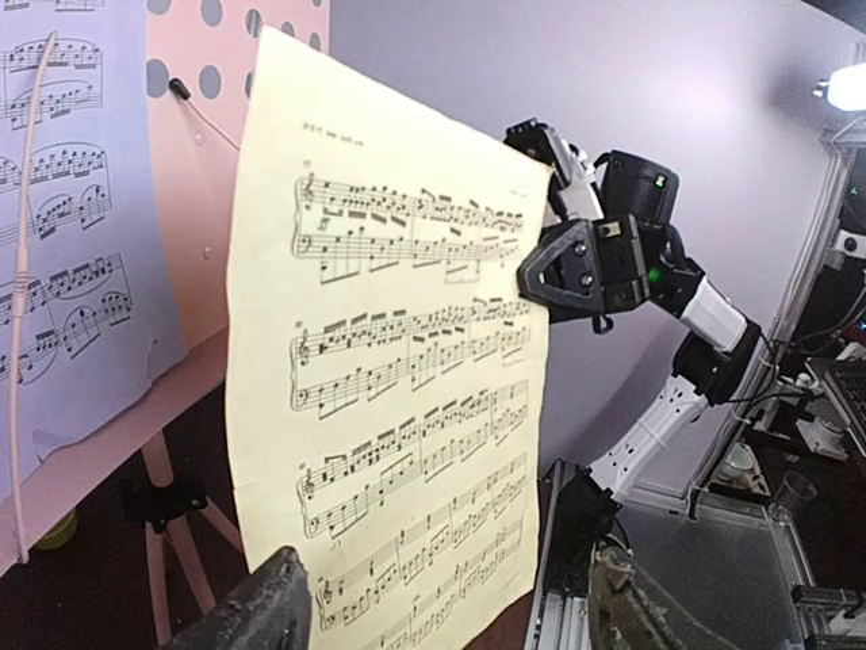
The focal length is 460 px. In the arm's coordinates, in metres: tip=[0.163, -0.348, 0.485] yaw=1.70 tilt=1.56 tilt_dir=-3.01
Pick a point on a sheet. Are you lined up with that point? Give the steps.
Sheet: at (100, 324)
Going straight down, the gripper lands: below the image
Offset right in the image ≈ -0.153 m
Offset up in the image ≈ 0.082 m
Image right, in the arm's axes = (cos(yaw), sin(yaw)) = (cos(1.70), sin(1.70)) = (-0.129, 0.992)
Image up, in the arm's axes = (-sin(yaw), cos(yaw)) = (-0.992, -0.129)
Move = offset right × image right + offset up × image up = -0.153 × (-0.129, 0.992) + 0.082 × (-0.992, -0.129) = (-0.062, -0.162) m
New position = tip + move = (0.163, -0.348) + (-0.062, -0.162) = (0.101, -0.510) m
Length of the move = √((-0.062)² + (-0.162)²) = 0.173 m
Lined up (within 0.02 m)? 0.173 ≥ 0.02, so no
